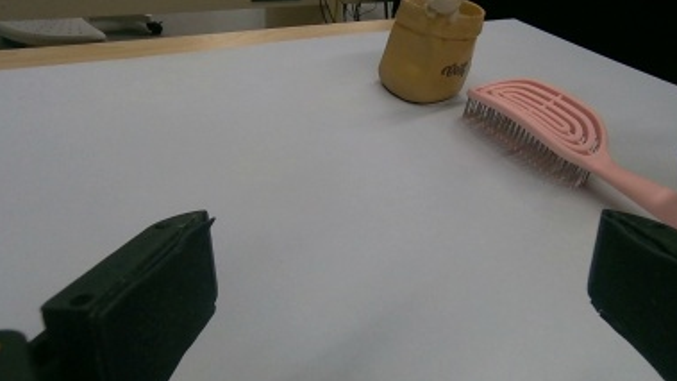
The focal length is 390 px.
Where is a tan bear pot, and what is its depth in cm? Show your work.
Location: (426, 65)
Opposite edges: (413, 100), (441, 15)
Size in the image = √((441 - 413)² + (100 - 15)²) = 89 px
Physical size ≈ 7.1 cm
Depth = focal length · physical size / size in the image = 390 · 7.1 / 89 = 31.1 cm
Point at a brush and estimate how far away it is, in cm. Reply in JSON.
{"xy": [529, 115], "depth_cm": 29.1}
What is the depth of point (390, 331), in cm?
17.3
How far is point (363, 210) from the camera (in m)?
0.233
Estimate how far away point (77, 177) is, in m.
0.217
